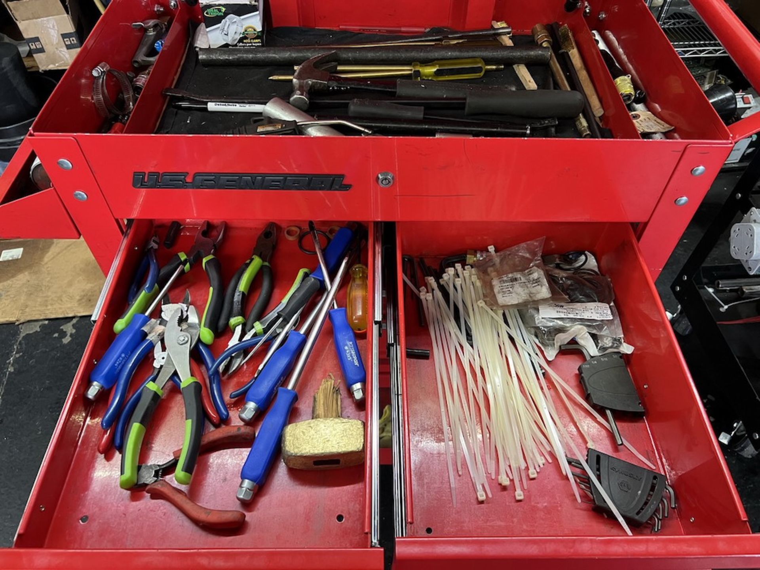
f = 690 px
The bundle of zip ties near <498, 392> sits 0.711 m from the camera.
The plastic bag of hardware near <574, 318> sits 0.746 m from the camera.
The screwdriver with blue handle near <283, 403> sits 0.642 m from the camera.
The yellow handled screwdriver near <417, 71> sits 0.778 m from the camera.
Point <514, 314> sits 0.775 m from the camera.
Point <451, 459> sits 0.672 m from the camera.
